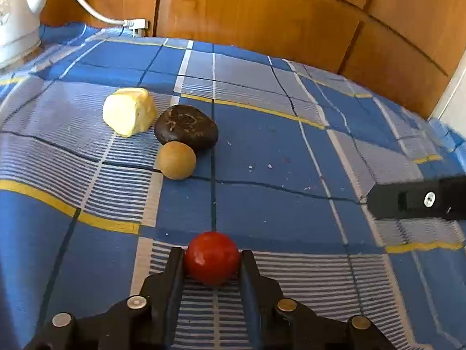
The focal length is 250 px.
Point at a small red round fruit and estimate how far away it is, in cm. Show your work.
Location: (211, 262)
Edges: (185, 252), (239, 265)
Span in the image = sqrt((239 - 185)^2 + (265 - 252)^2) = 56 px
Physical span: about 2.5 cm
Depth = focal length * physical span / span in the image = 250 * 2.5 / 56 = 11.2 cm
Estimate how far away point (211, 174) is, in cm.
17.1
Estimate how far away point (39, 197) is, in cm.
11.5
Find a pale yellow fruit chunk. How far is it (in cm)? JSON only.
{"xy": [128, 111], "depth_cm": 16.5}
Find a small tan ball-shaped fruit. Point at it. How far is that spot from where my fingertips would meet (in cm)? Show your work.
Where the fingertips would meet: pixel (209, 256), depth: about 13.1 cm
Small tan ball-shaped fruit: pixel (177, 160), depth: about 15.0 cm
Forward = object depth - fingertip depth = 15.0 - 13.1 = 1.9 cm
Right of the fingertips: about -2.0 cm
Down from the fingertips: about -5.3 cm
Straight-line distance = sqrt(forward^2 + right^2 + down^2) = sqrt(1.9^2 + (-2.0)^2 + (-5.3)^2) = 6.0 cm
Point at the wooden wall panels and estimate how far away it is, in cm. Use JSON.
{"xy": [252, 3], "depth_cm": 34.2}
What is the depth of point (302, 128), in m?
0.242
